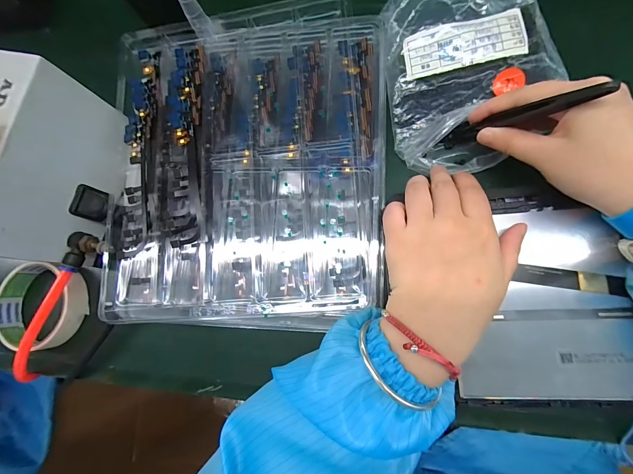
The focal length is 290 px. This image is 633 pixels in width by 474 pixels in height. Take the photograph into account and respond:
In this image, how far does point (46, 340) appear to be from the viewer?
28.0 cm

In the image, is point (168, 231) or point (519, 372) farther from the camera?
point (168, 231)

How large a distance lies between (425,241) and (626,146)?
121mm

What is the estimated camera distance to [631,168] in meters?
0.16

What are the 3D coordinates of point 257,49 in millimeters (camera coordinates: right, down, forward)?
(-53, -170, 274)

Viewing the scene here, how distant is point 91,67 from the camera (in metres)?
0.43

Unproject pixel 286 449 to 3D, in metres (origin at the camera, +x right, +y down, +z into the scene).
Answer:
(-0.019, 0.136, 0.185)

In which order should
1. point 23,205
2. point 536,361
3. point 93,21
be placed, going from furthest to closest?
point 93,21, point 23,205, point 536,361

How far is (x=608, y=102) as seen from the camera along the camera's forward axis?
0.16 meters

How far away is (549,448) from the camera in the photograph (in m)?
0.33

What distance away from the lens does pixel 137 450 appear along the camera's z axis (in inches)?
26.28

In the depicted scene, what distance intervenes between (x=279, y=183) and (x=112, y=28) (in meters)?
0.42

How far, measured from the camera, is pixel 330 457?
17.4 cm

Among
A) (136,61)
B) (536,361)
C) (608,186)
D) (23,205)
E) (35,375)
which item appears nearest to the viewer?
(608,186)

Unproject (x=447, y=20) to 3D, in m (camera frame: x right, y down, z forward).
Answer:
(0.111, -0.183, 0.250)

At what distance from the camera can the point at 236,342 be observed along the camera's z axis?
0.36 metres

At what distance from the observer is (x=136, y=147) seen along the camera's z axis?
0.27 meters

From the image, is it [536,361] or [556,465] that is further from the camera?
[556,465]

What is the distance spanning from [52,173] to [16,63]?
78 millimetres

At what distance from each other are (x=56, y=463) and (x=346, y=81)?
70.9 cm

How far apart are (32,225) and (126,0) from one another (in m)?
0.40

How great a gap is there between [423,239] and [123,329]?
282 mm

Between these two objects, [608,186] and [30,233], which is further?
[30,233]
